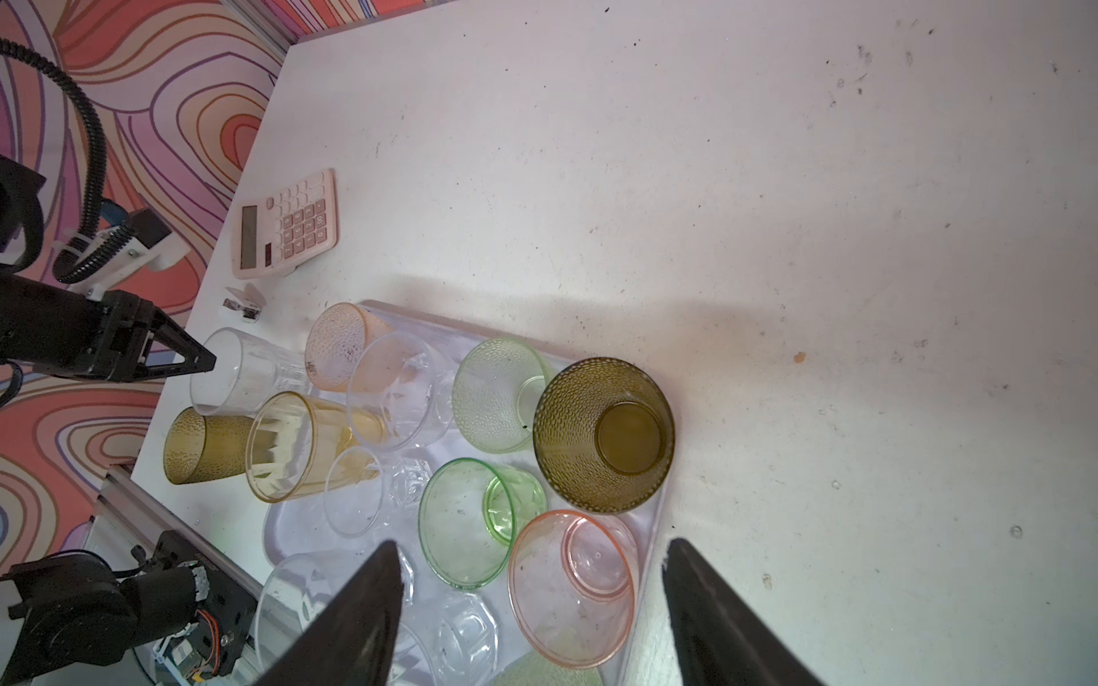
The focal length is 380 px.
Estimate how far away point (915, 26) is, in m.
0.28
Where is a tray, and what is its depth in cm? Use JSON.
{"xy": [295, 527], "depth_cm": 40.9}
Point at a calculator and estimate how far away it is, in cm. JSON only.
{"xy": [287, 227], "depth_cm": 50.7}
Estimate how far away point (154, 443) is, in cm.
56.1
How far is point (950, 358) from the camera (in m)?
0.23
